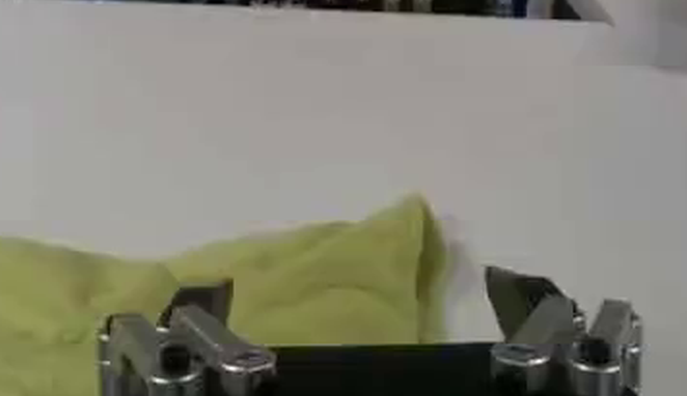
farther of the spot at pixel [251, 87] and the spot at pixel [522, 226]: spot at pixel [251, 87]
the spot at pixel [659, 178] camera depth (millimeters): 436
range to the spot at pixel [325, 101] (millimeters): 517
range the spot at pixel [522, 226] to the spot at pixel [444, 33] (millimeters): 309
